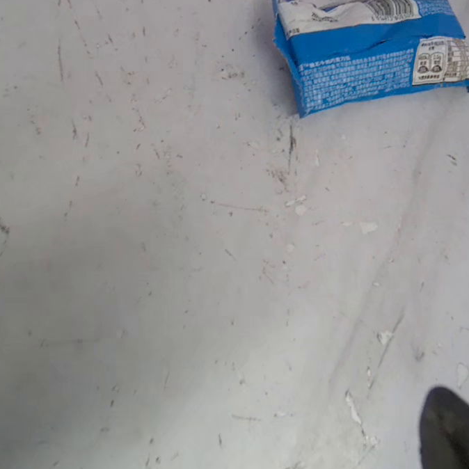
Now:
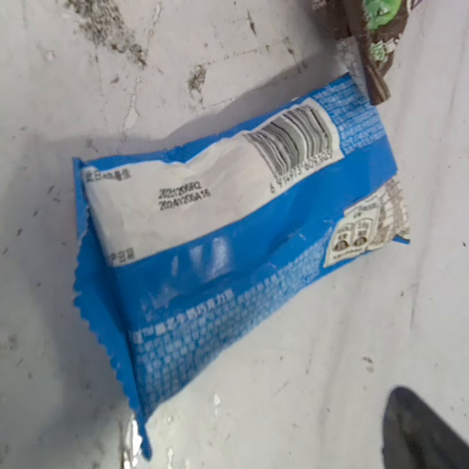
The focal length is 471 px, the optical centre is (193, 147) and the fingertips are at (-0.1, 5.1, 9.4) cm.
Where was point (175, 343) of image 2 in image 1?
[319, 74]
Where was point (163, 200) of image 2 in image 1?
[314, 17]
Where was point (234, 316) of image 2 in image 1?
[351, 71]
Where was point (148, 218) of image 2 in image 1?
[306, 21]
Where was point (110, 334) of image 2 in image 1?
[289, 57]
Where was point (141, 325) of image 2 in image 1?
[303, 61]
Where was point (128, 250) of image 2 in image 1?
[296, 29]
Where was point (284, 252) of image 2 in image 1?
[382, 47]
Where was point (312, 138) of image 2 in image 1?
[400, 5]
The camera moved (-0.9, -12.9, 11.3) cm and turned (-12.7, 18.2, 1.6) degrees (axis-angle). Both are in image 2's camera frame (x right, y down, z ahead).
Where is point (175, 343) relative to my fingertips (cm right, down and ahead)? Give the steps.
Match in image 1: (319, 74)
Lens distortion: small
Corrected for the turn = (319, 74) rotated by (12.7, -18.2, -1.6) degrees = (165, -37)
Parallax in y = -37 - 343 = -380 px
Pixels from centre = -37 - 147 = -184 px
Depth = (focal length · move down - pixels from centre · move ahead) / parallax = (471 · (-12.9) - (-184) · 11.3) / (-380) = (-6075.9 - (-2079.2)) / (-380) = -3996.7 / (-380) = 10.5 cm
Right of the camera ≈ -0.4 cm
Down from the camera ≈ 4.1 cm
Offset = (right, down, depth) - fingertips = (-0.4, 4.1, 10.5) - (-0.1, 5.1, 9.4) = (-0.3, -1.0, 1.1) cm
If I closed now, would that point be between the fingertips? maybe
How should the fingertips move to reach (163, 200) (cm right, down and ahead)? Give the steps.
Match in image 1: (314, 17)
Lens distortion: small
Corrected for the turn = (314, 17) rotated by (12.7, -18.2, -1.6) degrees = (160, -101)
Parallax in y = -101 - 200 = -301 px
Pixels from centre = -101 - 147 = -248 px
Depth = (focal length · move down - pixels from centre · move ahead) / parallax = (471 · (-12.9) - (-248) · 11.3) / (-301) = (-6075.9 - (-2802.4)) / (-301) = -3273.5 / (-301) = 10.9 cm
Right of the camera = (x - centre x) · depth / focal length = (163 - 193) · 10.9 / 471 = -0.7 cm
Down from the camera = (y - centre y) · depth / focal length = (200 - 147) · 10.9 / 471 = 1.2 cm
Offset = (right, down, depth) - fingertips = (-0.7, 1.2, 10.9) - (-0.1, 5.1, 9.4) = (-0.6, -3.9, 1.5) cm
If I closed now, would that point be between the fingertips? no
